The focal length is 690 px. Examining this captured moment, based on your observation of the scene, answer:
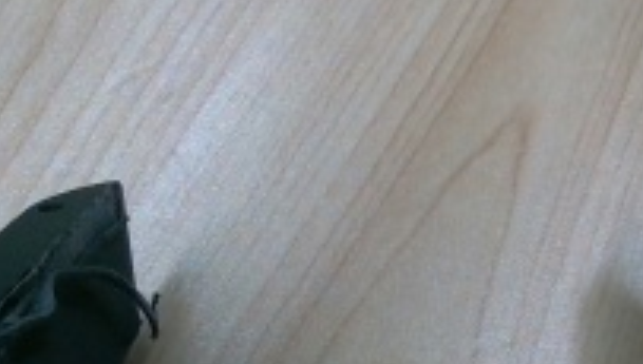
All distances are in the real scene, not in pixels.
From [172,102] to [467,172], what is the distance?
51mm

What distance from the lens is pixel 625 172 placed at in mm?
110

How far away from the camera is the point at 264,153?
11.4 cm

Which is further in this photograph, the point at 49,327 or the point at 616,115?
the point at 616,115

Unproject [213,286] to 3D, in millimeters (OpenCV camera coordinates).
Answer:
(-16, 16, 103)

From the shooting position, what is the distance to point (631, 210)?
0.350 ft

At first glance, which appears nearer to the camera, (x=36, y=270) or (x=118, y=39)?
(x=36, y=270)

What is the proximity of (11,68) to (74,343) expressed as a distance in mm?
68

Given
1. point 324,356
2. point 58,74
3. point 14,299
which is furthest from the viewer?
point 58,74

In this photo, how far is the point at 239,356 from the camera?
98mm

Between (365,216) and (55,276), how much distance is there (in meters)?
0.050

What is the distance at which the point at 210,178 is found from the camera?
112 millimetres

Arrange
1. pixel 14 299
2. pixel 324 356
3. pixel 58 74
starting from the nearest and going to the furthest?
1. pixel 14 299
2. pixel 324 356
3. pixel 58 74

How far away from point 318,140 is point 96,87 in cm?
4.0

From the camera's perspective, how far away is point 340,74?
122 millimetres

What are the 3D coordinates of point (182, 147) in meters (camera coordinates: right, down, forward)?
(-0.023, -0.006, 0.115)

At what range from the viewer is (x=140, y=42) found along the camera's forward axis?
127 mm

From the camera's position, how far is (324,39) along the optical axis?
126 millimetres

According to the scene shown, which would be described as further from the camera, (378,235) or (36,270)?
(378,235)

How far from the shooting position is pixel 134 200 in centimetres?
11.1

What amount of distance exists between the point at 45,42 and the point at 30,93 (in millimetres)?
11

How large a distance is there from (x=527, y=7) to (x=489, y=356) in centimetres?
6.6

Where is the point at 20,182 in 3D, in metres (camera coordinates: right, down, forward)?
(-0.048, 0.000, 0.113)
